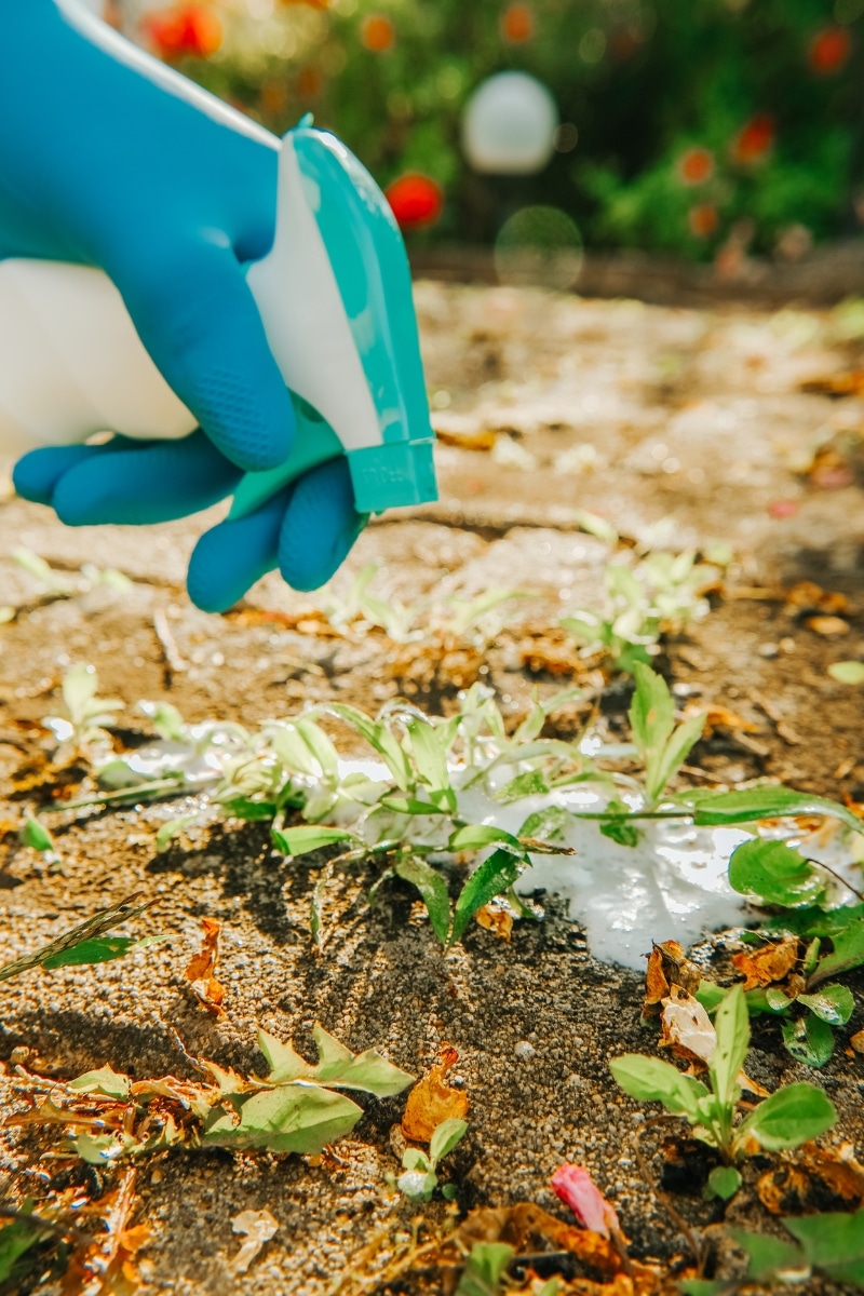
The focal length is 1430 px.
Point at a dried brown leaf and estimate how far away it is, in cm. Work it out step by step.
Pixel: (207, 970)
Edges: (206, 918), (207, 1011)
Apparent size = √((207 − 206)² + (1011 − 918)²) = 93 px
Actual size ≈ 2.7 cm
Distance = focal length × actual size / apparent size = 1430 × 2.7 / 93 = 41.5 cm
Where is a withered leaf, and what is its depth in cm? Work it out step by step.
Pixel: (434, 1101)
Edges: (414, 1142), (457, 1050)
Apparent size = √((457 − 414)² + (1142 − 1050)²) = 102 px
Actual size ≈ 2.7 cm
Distance = focal length × actual size / apparent size = 1430 × 2.7 / 102 = 37.9 cm
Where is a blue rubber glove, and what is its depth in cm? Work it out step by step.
Pixel: (193, 486)
Edges: (17, 466), (349, 545)
Apparent size = √((349 − 17)² + (545 − 466)²) = 341 px
Actual size ≈ 10.5 cm
Distance = focal length × actual size / apparent size = 1430 × 10.5 / 341 = 44.0 cm
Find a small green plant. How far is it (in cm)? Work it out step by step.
Pixel: (226, 1103)
Edges: (37, 1116), (413, 1077)
Apparent size = √((413 − 37)² + (1116 − 1077)²) = 378 px
Actual size ≈ 9.9 cm
Distance = focal length × actual size / apparent size = 1430 × 9.9 / 378 = 37.5 cm
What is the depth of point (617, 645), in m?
0.593
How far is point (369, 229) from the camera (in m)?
0.405
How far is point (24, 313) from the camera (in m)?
0.437
